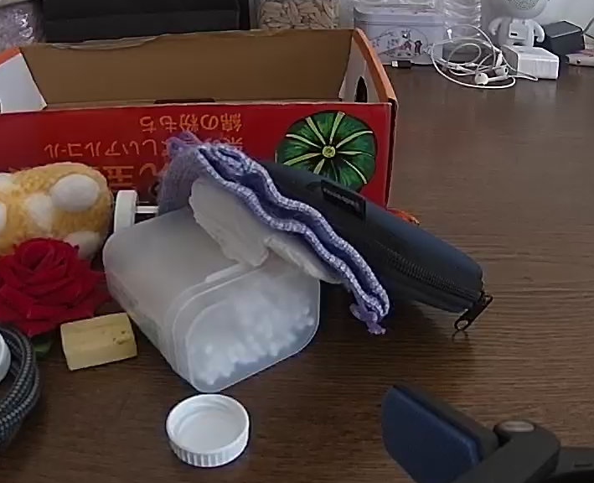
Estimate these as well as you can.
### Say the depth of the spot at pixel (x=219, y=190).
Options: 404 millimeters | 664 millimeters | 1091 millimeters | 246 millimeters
246 millimeters

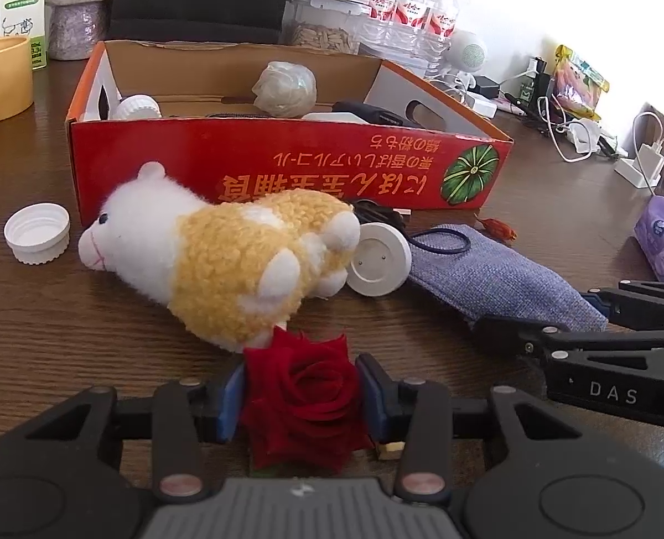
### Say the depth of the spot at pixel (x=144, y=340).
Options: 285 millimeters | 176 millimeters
176 millimeters

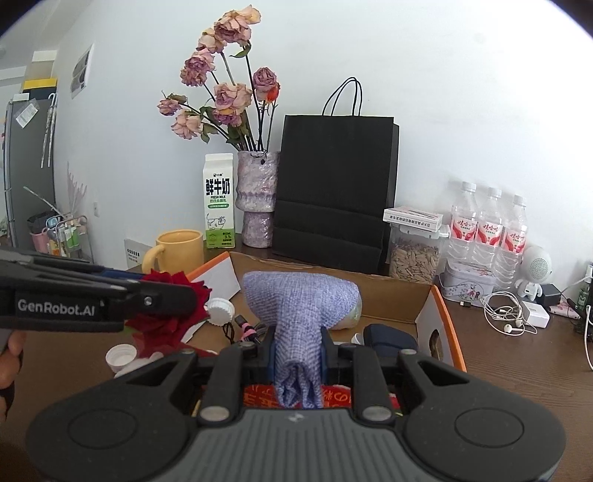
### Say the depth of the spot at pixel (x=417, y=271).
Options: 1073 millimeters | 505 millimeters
505 millimeters

